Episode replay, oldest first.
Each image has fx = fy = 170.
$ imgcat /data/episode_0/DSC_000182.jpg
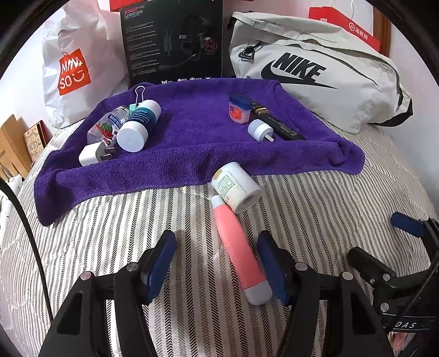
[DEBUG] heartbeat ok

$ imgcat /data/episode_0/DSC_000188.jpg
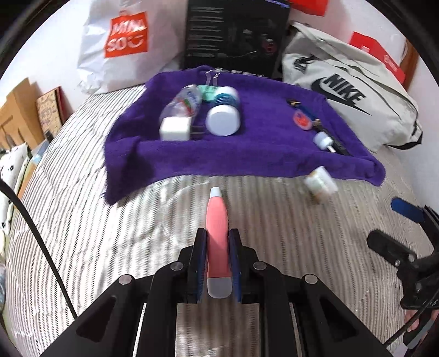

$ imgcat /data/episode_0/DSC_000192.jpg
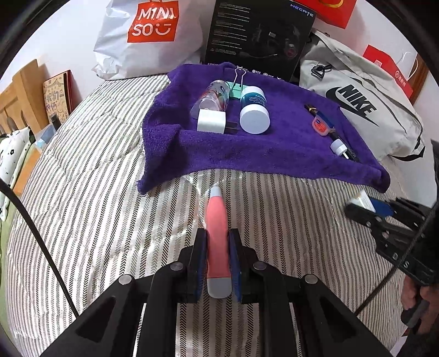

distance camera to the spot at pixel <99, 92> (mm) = 230
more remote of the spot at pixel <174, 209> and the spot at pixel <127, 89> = spot at pixel <127, 89>
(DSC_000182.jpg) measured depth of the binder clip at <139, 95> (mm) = 218
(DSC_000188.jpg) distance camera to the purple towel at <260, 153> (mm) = 146
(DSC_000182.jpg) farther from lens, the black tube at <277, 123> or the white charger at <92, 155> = black tube
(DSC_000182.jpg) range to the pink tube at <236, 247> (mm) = 108
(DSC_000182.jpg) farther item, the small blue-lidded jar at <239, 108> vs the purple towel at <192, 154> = small blue-lidded jar
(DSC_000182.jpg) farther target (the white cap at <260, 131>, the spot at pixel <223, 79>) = spot at pixel <223, 79>
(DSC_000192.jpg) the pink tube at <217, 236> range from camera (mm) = 117
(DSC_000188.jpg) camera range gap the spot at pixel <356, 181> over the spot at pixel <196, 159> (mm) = 45
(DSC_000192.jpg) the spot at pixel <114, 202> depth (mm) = 130
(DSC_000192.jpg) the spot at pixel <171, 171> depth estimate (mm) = 146
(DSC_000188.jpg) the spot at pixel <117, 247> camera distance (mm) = 118
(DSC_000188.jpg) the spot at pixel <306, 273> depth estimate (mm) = 120
